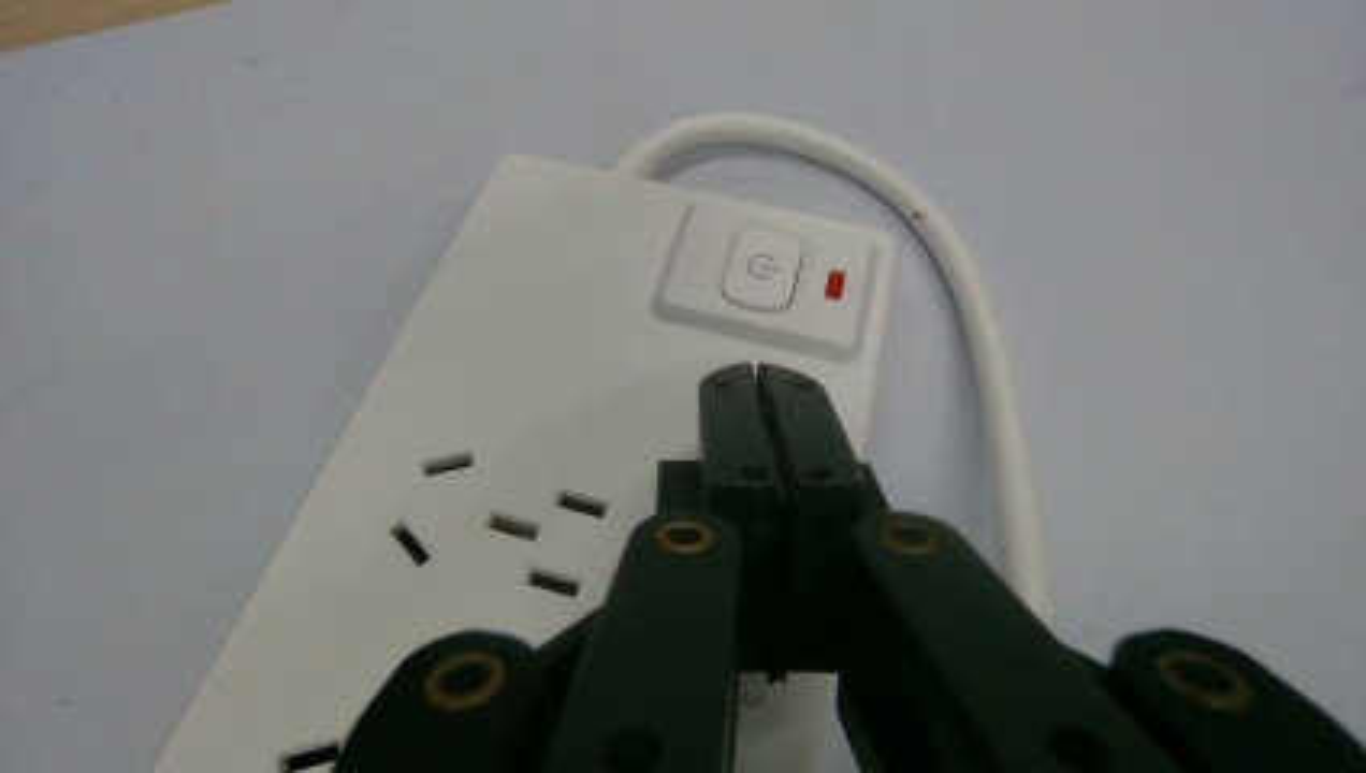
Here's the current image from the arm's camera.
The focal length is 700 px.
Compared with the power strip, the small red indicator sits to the right in the photo.
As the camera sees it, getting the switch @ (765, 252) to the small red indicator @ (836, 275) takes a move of 13 millimetres right, 4 millimetres down and 1 millimetre back.
